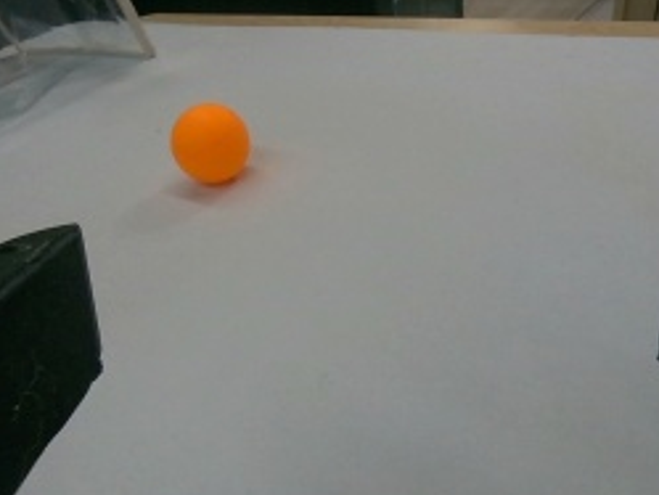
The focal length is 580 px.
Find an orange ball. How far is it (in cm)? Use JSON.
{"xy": [210, 144], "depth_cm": 28.2}
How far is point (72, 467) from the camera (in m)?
0.171
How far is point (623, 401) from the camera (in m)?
0.159
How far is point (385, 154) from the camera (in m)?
0.302
